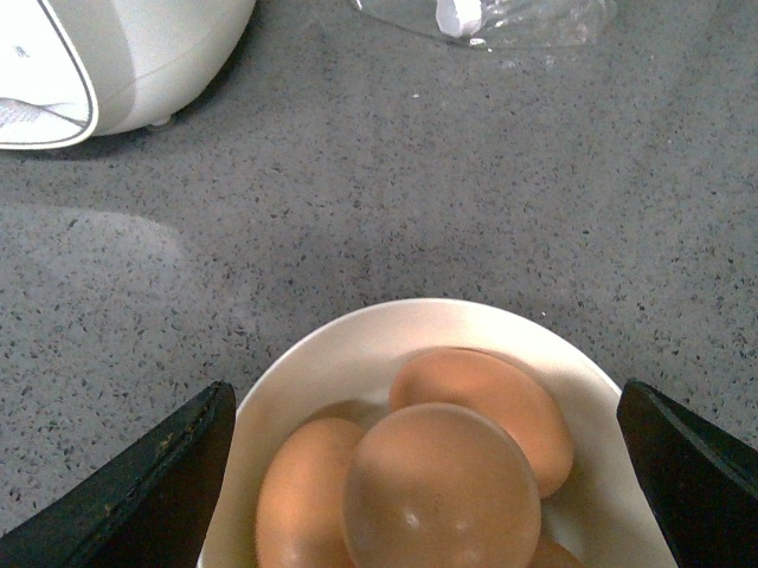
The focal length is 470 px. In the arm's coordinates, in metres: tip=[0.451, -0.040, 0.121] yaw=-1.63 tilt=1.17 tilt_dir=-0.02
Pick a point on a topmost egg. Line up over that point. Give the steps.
Topmost egg: at (441, 490)
Where the gripper would land: (417, 401)
Error right in the picture: about 0.003 m
Error up in the picture: about -0.019 m
Picture right, in the arm's axes = (cos(yaw), sin(yaw)) = (cos(-1.63), sin(-1.63)) = (-0.059, -0.998)
Picture up, in the arm's axes = (-sin(yaw), cos(yaw)) = (0.998, -0.059)
Move = error right * picture right + error up * picture up = 0.003 * (-0.059, -0.998) + (-0.019) * (0.998, -0.059) = (-0.019, -0.002) m
New position = tip + move = (0.451, -0.040) + (-0.019, -0.002) = (0.432, -0.042) m
Length of the move = sqrt((-0.019)^2 + (-0.002)^2) = 0.019 m
Lined up already (within 0.02 m)? 0.019 < 0.02, so yes
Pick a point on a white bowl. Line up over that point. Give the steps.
White bowl: at (354, 344)
Where the gripper would land: (417, 401)
Error right in the picture: about -0.019 m
Error up in the picture: about 0.032 m
Picture right, in the arm's axes = (cos(yaw), sin(yaw)) = (cos(-1.63), sin(-1.63)) = (-0.059, -0.998)
Picture up, in the arm's axes = (-sin(yaw), cos(yaw)) = (0.998, -0.059)
Move = error right * picture right + error up * picture up = -0.019 * (-0.059, -0.998) + 0.032 * (0.998, -0.059) = (0.033, 0.017) m
New position = tip + move = (0.451, -0.040) + (0.033, 0.017) = (0.484, -0.023) m
Length of the move = sqrt(0.033^2 + 0.017^2) = 0.037 m
Lined up already (within 0.02 m)? 0.037 >= 0.02, so no
